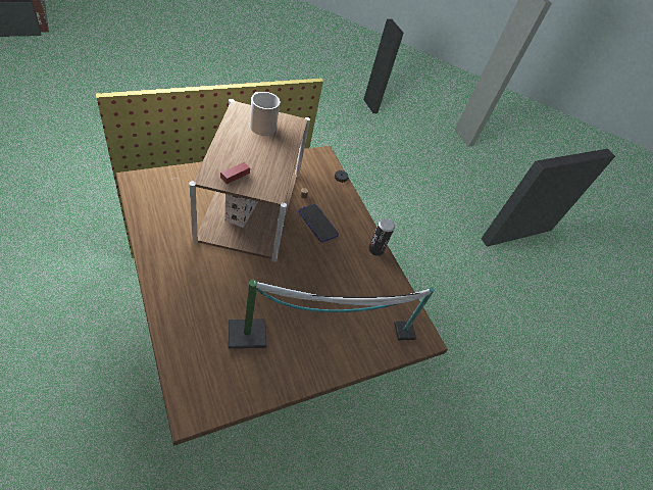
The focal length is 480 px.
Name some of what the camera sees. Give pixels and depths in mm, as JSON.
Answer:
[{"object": "phone", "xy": [318, 223], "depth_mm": 1608}, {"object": "can", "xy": [382, 237], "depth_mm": 1499}, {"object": "block", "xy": [235, 173], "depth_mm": 1302}, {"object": "mug", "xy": [264, 116], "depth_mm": 1400}]

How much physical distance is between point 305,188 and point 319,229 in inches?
6.78

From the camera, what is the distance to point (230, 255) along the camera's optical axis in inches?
57.79

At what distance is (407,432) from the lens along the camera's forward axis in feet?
6.45

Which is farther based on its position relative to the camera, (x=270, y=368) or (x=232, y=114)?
(x=232, y=114)

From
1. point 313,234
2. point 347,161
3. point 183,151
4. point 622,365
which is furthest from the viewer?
point 347,161

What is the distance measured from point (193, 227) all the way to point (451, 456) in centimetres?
139.2

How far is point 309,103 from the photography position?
1.91m

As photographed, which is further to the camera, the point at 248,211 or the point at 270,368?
the point at 248,211

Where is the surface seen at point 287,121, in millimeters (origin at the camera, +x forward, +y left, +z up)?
(1517, 125, 393)

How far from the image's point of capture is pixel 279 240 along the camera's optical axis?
1403mm

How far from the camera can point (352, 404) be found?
2.00 m

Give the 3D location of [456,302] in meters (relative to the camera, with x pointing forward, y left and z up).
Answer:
(2.427, -0.665, -0.295)

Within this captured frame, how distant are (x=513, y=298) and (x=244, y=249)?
5.389ft

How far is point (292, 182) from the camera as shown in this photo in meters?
1.70

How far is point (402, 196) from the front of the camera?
2.84 metres

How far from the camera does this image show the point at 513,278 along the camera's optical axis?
260.4 cm

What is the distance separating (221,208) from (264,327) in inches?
18.00
